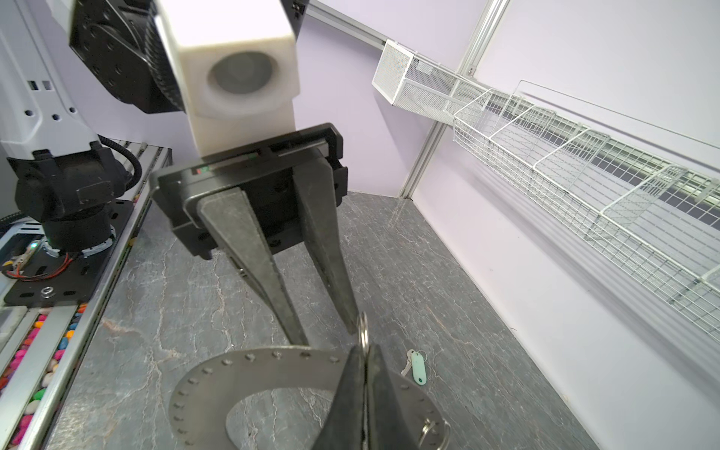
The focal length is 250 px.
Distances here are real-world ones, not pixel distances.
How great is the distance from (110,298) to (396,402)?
0.441 m

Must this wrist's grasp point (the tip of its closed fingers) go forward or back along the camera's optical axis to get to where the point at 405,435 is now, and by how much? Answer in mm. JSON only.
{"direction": "back", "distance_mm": 35}

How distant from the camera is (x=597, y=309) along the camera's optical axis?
18.37 inches

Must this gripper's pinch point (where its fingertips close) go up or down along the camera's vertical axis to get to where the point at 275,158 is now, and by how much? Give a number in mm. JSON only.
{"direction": "up", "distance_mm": 82}

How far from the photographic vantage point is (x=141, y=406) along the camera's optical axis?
26.9cm

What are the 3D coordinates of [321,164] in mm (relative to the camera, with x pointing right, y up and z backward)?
(-23, 29, -142)

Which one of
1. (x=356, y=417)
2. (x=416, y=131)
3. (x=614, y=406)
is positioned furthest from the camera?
(x=416, y=131)

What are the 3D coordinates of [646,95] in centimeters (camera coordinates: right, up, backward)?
(47.4, 19.1, -41.8)

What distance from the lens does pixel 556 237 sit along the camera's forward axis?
0.536 metres

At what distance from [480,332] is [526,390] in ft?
0.365

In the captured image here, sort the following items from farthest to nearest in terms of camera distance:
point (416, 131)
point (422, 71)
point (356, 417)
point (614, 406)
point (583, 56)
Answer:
point (416, 131)
point (422, 71)
point (583, 56)
point (614, 406)
point (356, 417)

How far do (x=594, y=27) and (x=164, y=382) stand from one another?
886mm

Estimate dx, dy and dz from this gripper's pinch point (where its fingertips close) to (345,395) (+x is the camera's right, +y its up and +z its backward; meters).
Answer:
(-0.005, 0.003, 0.022)

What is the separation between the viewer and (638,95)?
42.6cm

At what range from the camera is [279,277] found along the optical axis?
0.422ft

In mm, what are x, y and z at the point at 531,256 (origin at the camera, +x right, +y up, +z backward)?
(384, -79, -572)

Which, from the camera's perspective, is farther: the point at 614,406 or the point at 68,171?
the point at 614,406

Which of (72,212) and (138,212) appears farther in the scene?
(138,212)

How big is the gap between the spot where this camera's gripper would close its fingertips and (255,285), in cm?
6.7

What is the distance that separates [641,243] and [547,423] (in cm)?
31.5

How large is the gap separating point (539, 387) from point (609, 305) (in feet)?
0.617

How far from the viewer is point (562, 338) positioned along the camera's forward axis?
503 millimetres

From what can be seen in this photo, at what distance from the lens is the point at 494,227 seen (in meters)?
0.653

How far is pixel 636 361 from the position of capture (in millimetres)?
417

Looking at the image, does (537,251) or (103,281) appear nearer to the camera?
(103,281)

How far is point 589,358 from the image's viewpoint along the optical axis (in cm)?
46.6

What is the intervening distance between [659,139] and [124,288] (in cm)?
83.3
